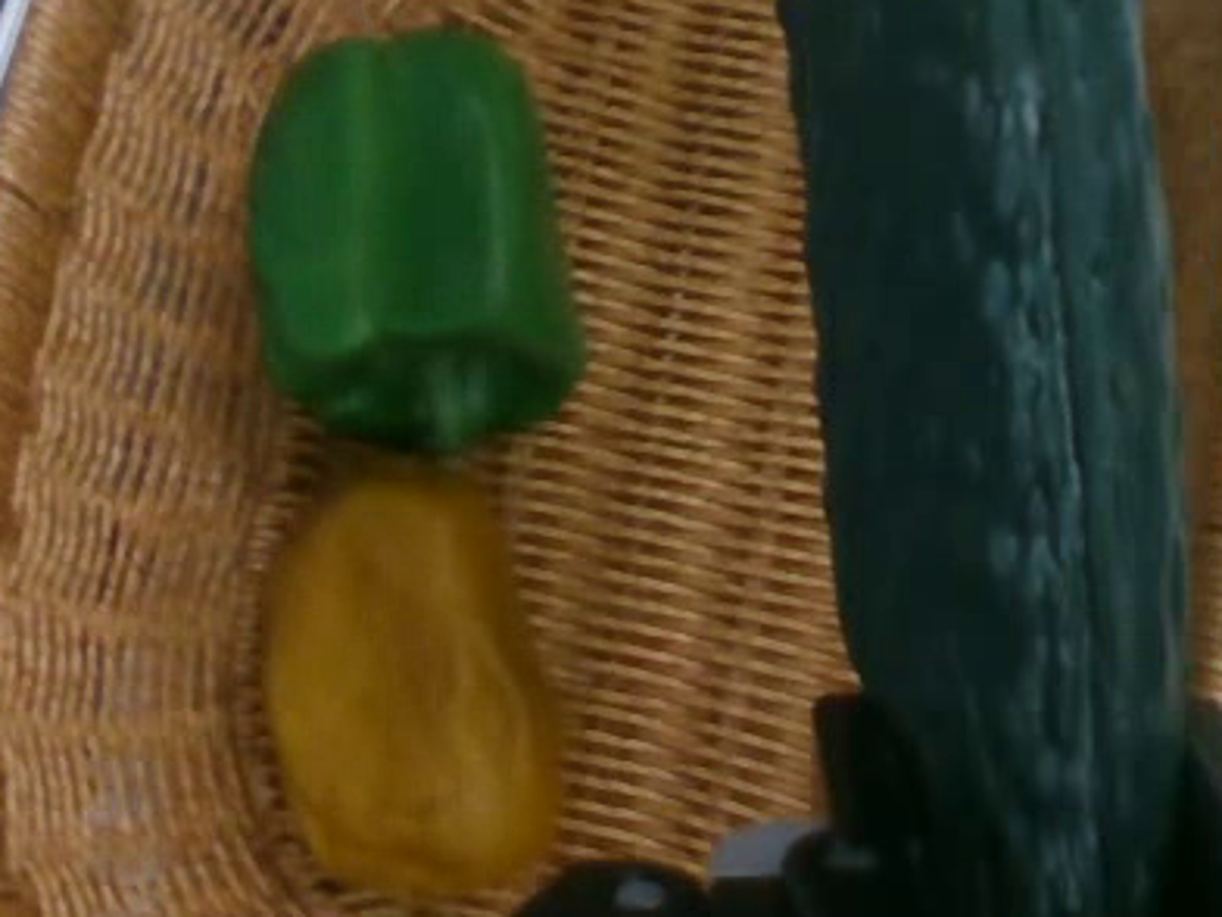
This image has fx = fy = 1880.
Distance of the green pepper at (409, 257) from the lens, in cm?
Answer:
39cm, roughly.
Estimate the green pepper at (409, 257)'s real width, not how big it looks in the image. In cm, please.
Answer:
roughly 6cm
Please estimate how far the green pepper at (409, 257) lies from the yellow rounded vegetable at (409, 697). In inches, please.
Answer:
Around 4in.
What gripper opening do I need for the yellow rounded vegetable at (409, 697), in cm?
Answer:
It's about 5cm across.
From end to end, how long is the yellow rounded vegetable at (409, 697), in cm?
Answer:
It's 9cm long.
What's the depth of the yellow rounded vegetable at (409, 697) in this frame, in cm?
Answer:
The camera is 38cm from the yellow rounded vegetable at (409, 697).
